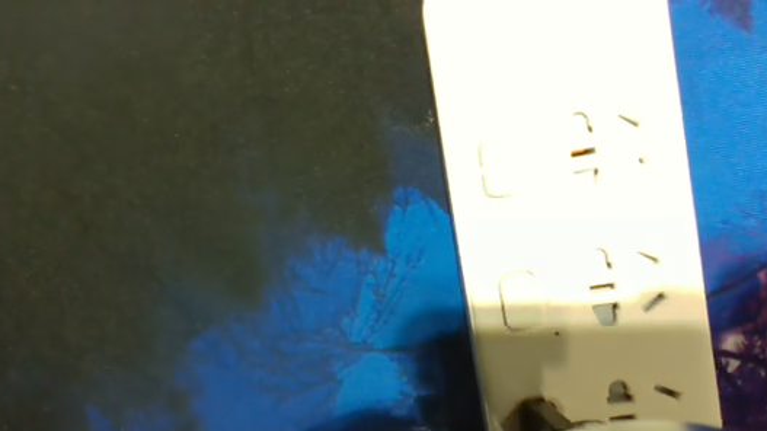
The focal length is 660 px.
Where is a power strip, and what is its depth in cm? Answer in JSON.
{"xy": [556, 77], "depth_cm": 20.0}
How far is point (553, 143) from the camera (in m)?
0.201
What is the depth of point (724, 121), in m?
0.224
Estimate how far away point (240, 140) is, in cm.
23.4
